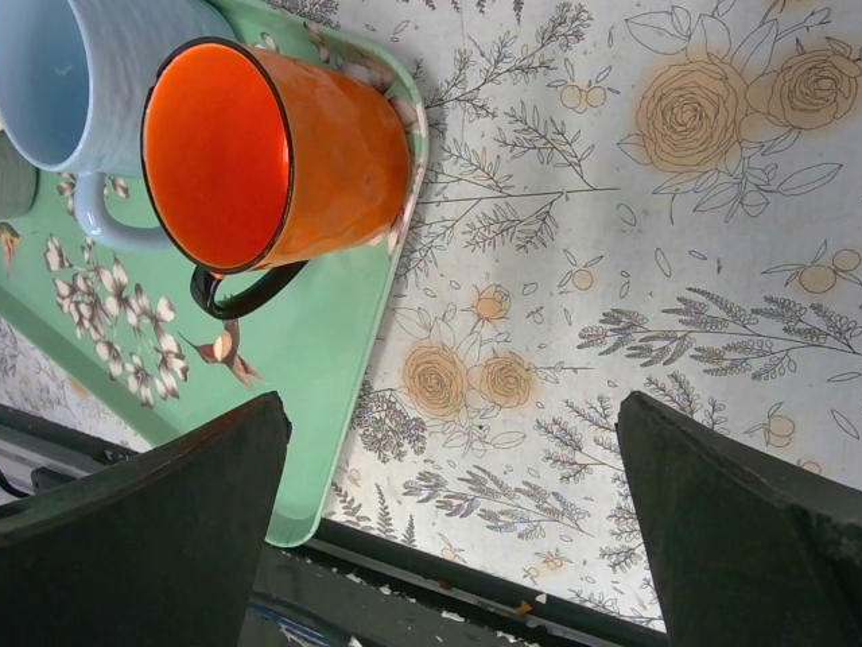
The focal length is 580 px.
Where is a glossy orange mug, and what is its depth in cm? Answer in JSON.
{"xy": [323, 140], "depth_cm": 22.1}
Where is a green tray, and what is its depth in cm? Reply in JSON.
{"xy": [299, 344], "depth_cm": 34.7}
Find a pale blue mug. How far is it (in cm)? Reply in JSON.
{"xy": [85, 34], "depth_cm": 24.6}
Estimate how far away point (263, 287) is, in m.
0.29
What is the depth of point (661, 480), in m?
0.12
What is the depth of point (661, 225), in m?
0.24
